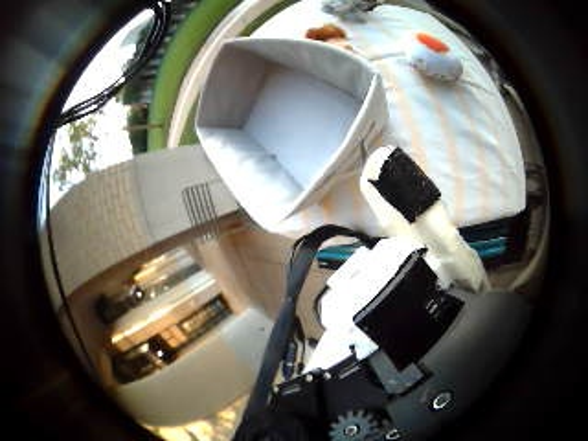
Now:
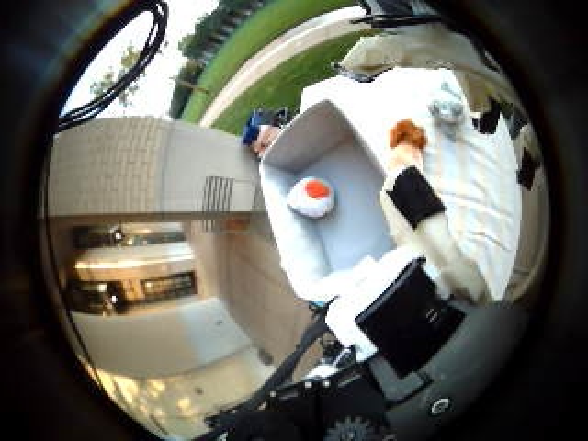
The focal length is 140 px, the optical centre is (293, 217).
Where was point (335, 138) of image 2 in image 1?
[256, 77]
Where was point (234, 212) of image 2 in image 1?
[223, 215]
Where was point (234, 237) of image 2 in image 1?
[237, 242]
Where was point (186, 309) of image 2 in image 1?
[227, 331]
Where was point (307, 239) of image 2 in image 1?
[267, 174]
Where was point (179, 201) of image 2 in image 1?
[167, 226]
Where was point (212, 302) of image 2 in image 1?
[248, 313]
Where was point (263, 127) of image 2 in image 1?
hidden
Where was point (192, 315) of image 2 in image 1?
[234, 333]
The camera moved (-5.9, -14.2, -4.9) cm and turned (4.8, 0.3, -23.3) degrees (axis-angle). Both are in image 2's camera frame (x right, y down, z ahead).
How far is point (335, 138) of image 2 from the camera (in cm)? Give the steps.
Match in image 1: (256, 77)
Lens distortion: too large to triangulate
Depth ~ 32.9 cm
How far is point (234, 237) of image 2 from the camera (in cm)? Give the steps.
Match in image 1: (237, 242)
Lens distortion: small
With the camera's turn undone = (237, 242) rotated by (-4.8, -0.3, 23.3) degrees = (228, 229)
Disparity in y = 229 - 237 = -8 px, too small to triangulate
Depth ~ 248.4 cm
